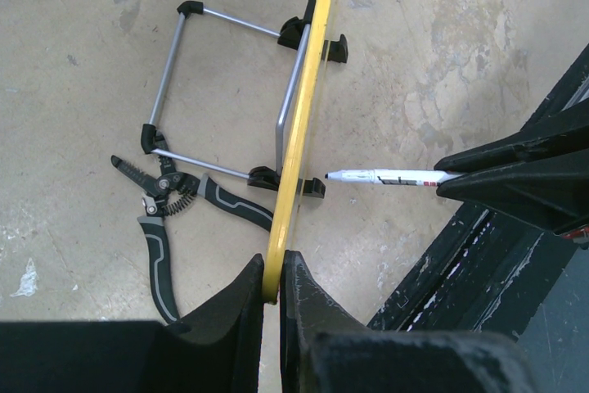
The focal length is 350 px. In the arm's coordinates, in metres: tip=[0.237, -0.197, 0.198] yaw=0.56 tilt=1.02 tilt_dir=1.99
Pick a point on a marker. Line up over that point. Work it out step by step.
Marker: pixel (375, 176)
Where the gripper would land: (278, 257)
Offset right in the image ≈ 0.071 m
Offset up in the image ≈ 0.051 m
Image right, in the arm's axes = (cos(yaw), sin(yaw)) = (cos(0.56), sin(0.56)) = (0.847, 0.531)
Image up, in the arm's axes = (-sin(yaw), cos(yaw)) = (-0.531, 0.847)
Move = offset right × image right + offset up × image up = 0.071 × (0.847, 0.531) + 0.051 × (-0.531, 0.847) = (0.033, 0.081) m
Goal = tip + move = (0.237, -0.197) + (0.033, 0.081) = (0.270, -0.116) m
Length of the move = √(0.033² + 0.081²) = 0.087 m
Already lined up (within 0.02 m)? 0.087 ≥ 0.02, so no
